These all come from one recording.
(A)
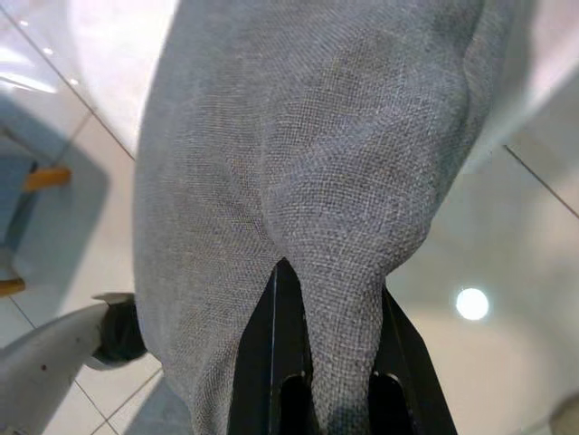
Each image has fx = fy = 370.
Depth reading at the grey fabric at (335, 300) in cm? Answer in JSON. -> {"value_cm": 6.9}
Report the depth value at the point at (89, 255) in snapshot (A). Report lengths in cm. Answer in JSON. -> {"value_cm": 88.4}
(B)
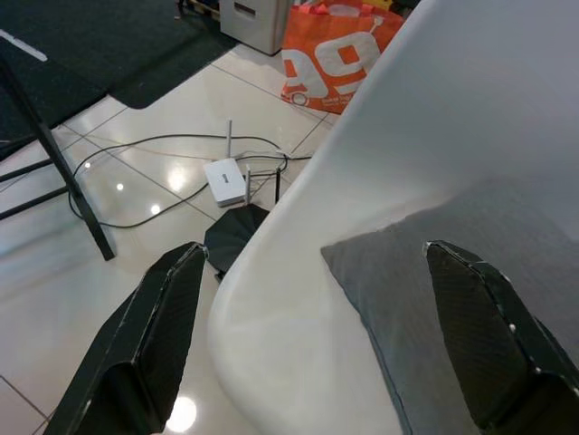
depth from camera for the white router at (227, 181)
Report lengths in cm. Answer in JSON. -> {"value_cm": 101.3}
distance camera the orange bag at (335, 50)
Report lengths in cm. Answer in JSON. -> {"value_cm": 105.8}
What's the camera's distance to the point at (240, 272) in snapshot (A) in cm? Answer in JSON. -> {"value_cm": 12.6}
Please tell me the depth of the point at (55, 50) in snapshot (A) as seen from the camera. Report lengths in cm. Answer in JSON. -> {"value_cm": 88.7}
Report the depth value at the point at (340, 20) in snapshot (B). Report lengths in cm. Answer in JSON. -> {"value_cm": 101.7}
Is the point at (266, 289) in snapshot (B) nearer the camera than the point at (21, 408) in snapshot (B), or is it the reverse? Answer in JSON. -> {"value": "point at (266, 289) in snapshot (B)"}
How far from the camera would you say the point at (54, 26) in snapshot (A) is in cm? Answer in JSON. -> {"value_cm": 88.3}
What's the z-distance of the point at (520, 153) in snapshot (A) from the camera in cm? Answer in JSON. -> {"value_cm": 58.7}
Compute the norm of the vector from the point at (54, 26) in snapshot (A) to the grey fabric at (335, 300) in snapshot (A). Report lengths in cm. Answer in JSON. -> {"value_cm": 110.0}
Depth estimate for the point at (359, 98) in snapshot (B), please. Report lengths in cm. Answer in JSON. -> {"value_cm": 44.4}
